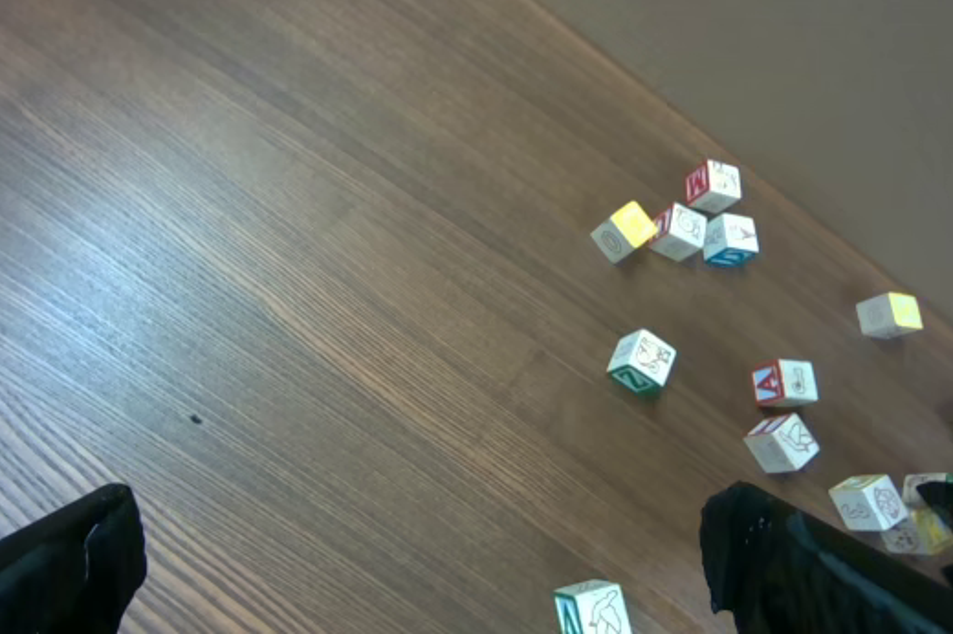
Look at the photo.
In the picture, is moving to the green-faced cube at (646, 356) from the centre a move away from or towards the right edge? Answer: towards
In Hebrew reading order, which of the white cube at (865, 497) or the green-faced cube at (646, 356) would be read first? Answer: the white cube
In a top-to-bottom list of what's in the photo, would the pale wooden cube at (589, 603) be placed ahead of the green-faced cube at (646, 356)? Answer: no
